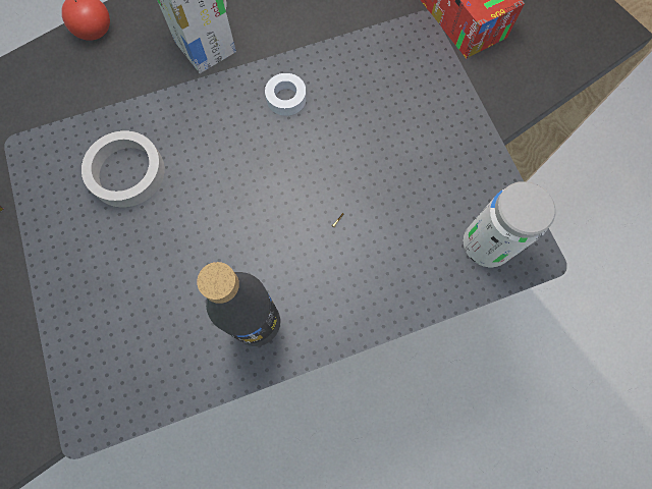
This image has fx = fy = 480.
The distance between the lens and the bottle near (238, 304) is 41cm.
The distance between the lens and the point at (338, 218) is 63cm.
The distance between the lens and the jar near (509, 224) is 49cm.
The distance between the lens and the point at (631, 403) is 143cm.
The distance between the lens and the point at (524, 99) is 69cm.
